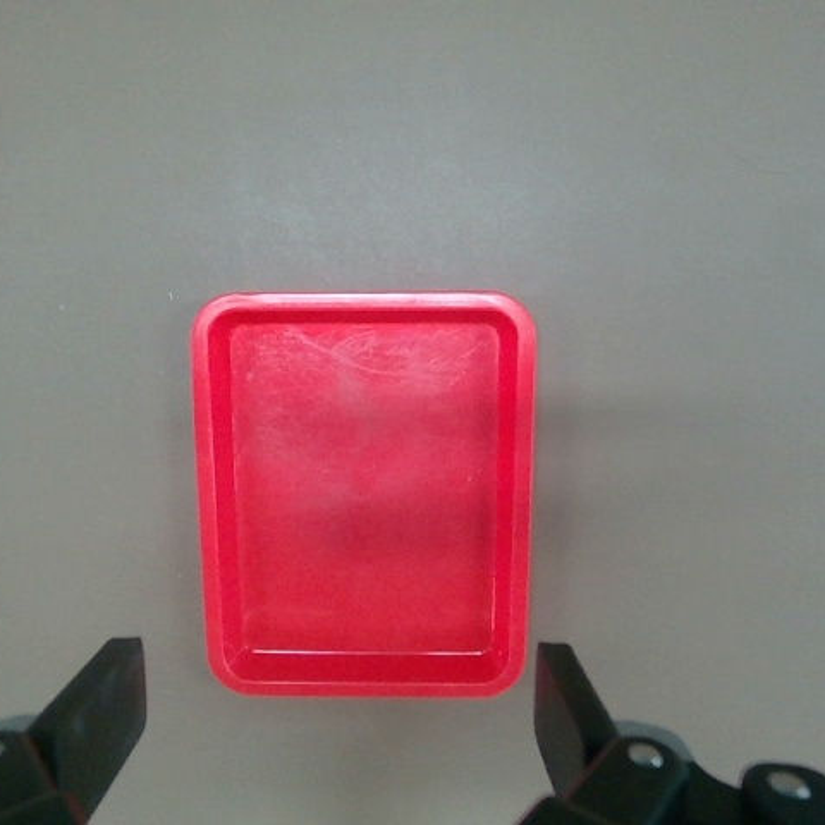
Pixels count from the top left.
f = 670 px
the tray at pixel 365,420, width
Answer: ~0.265 m.
Quick one: depth of the tray at pixel 365,420?
Answer: ~0.550 m.
